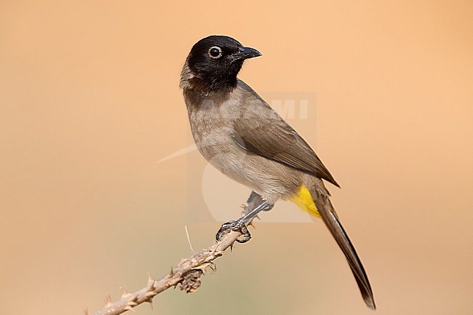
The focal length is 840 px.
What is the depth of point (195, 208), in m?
0.503
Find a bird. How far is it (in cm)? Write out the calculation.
Location: (257, 144)
Edge pixels: (190, 52), (373, 308)
Apparent span = sqrt((373 - 190)^2 + (308 - 52)^2) = 315 px
Real span ≈ 19.0 cm
Distance from the camera = focal length * real span / apparent span = 840 * 19.0 / 315 = 50.7 cm
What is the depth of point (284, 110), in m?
0.502
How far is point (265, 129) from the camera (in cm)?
52.0
